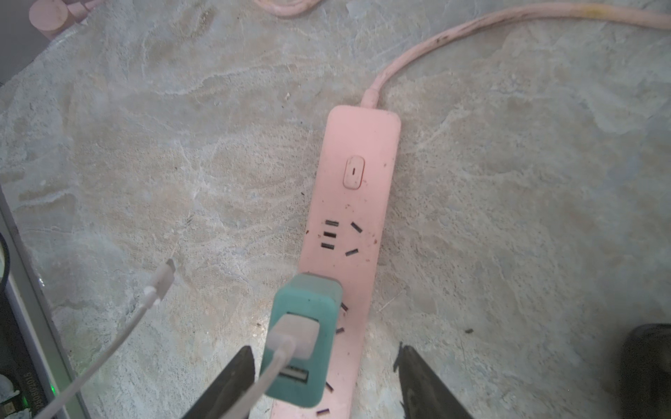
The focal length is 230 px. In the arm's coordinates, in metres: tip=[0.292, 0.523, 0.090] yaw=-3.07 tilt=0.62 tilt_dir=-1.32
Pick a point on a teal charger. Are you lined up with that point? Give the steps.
Teal charger: at (309, 301)
Spot straight below the gripper: (326, 356)
Gap right in the image ≈ -0.008 m
Gap up in the image ≈ 0.021 m
Image right, in the arm's axes = (cos(yaw), sin(yaw)) = (cos(-3.07), sin(-3.07)) = (-0.997, -0.072)
Image up, in the arm's axes = (-sin(yaw), cos(yaw)) = (0.072, -0.997)
Move = gap right × image right + gap up × image up = -0.008 × (-0.997, -0.072) + 0.021 × (0.072, -0.997) = (0.009, -0.020) m
Target = tip + move = (0.292, 0.523) + (0.009, -0.020) = (0.301, 0.503) m
Distance to move = √(0.009² + (-0.020)²) = 0.022 m
Lined up (within 0.02 m)? 0.022 ≥ 0.02, so no
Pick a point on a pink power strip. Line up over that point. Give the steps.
Pink power strip: at (356, 145)
Spot straight below the gripper: (326, 356)
Gap right in the image ≈ 0.013 m
Gap up in the image ≈ 0.098 m
Image right, in the arm's axes = (cos(yaw), sin(yaw)) = (cos(-3.07), sin(-3.07)) = (-0.997, -0.072)
Image up, in the arm's axes = (-sin(yaw), cos(yaw)) = (0.072, -0.997)
Move = gap right × image right + gap up × image up = 0.013 × (-0.997, -0.072) + 0.098 × (0.072, -0.997) = (-0.006, -0.099) m
Target = tip + move = (0.292, 0.523) + (-0.006, -0.099) = (0.286, 0.424) m
Distance to move = √((-0.006)² + (-0.099)²) = 0.099 m
Lined up before the move (within 0.02 m)? 0.099 ≥ 0.02, so no
